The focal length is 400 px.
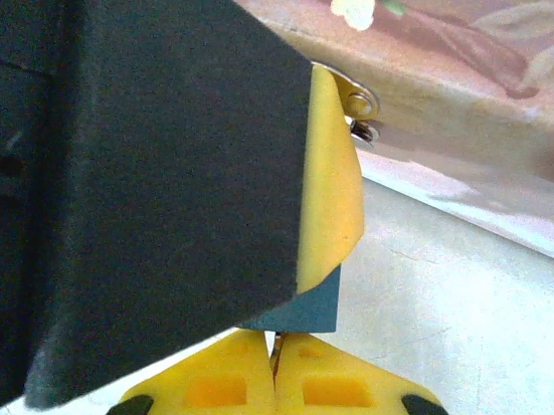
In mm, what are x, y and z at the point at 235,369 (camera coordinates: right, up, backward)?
(-8, -30, -73)

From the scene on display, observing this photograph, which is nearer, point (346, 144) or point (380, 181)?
point (346, 144)

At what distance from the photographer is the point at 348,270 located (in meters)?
0.149

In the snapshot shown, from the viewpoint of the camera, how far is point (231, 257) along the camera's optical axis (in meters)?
0.053

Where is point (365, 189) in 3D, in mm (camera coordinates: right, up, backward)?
(34, 7, -152)

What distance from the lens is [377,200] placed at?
15.0 centimetres

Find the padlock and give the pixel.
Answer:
(360,101)

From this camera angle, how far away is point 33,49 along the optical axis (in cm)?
4.4

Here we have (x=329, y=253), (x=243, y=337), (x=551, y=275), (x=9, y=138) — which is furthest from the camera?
(x=551, y=275)

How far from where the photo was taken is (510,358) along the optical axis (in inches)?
5.24

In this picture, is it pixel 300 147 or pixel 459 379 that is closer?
pixel 300 147

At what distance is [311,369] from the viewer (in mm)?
73

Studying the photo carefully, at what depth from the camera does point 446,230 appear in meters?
0.143

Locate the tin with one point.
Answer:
(476, 83)

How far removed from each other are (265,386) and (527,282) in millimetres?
111

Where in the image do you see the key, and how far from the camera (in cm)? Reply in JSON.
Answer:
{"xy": [275, 346], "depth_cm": 8.3}

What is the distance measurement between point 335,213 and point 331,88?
0.78 inches

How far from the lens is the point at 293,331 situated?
0.083 metres

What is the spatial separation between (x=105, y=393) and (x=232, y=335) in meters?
0.110

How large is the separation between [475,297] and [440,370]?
0.091 feet
